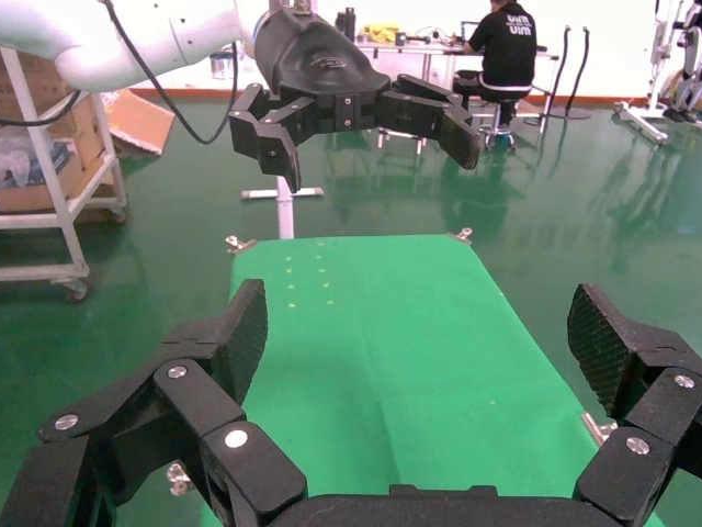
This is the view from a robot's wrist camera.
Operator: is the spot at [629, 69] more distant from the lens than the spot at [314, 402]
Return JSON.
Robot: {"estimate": true}
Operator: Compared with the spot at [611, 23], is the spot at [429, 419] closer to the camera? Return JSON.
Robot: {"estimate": true}
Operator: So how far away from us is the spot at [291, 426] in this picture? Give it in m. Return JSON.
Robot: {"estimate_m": 0.796}
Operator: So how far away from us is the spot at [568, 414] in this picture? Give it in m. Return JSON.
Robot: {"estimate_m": 0.763}
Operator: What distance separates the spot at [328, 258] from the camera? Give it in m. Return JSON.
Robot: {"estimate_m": 1.245}
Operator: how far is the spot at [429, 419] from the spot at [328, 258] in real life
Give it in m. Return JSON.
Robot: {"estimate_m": 0.567}
